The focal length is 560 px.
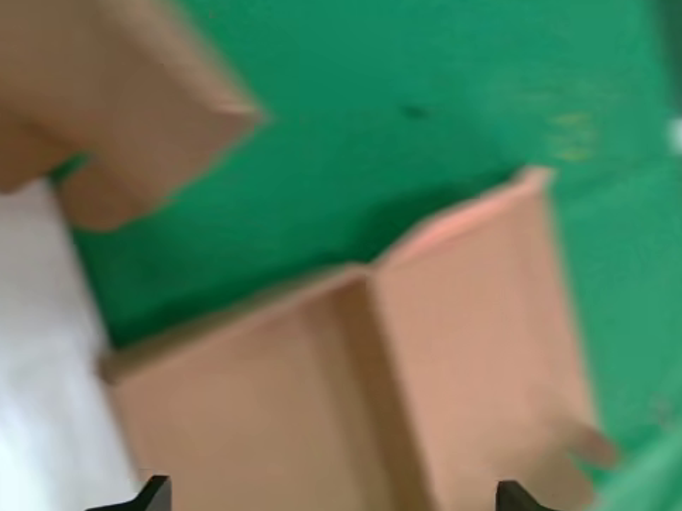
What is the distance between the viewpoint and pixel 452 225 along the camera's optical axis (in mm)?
409

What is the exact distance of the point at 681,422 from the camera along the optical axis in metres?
0.580

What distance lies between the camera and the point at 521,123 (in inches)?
18.51

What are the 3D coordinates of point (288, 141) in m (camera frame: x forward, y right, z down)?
(0.367, -0.035, -0.075)

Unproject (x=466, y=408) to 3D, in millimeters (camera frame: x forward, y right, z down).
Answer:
(430, 96, 118)

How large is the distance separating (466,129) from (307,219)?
0.515 ft

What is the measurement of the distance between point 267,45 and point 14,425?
0.273m

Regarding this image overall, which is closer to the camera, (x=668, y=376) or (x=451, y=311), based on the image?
(x=451, y=311)

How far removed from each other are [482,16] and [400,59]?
9.0cm

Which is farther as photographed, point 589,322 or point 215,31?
point 589,322

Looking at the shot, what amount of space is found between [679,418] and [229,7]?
0.574m

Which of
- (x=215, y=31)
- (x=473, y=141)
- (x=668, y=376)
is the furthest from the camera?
(x=668, y=376)

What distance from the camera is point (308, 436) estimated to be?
0.374 metres

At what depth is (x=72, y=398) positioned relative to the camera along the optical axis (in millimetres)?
300

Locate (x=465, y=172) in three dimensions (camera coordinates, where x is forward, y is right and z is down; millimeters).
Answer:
(442, 96, -64)

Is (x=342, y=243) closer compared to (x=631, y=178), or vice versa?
(x=342, y=243)

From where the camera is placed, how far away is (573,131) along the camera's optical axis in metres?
0.500

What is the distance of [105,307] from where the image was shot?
1.019 feet

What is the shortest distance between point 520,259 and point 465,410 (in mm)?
130

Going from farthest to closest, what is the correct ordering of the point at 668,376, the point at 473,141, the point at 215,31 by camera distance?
the point at 668,376
the point at 473,141
the point at 215,31

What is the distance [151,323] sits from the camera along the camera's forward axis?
0.324 meters

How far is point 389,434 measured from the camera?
1.312 ft

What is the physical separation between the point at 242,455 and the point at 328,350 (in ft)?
0.292
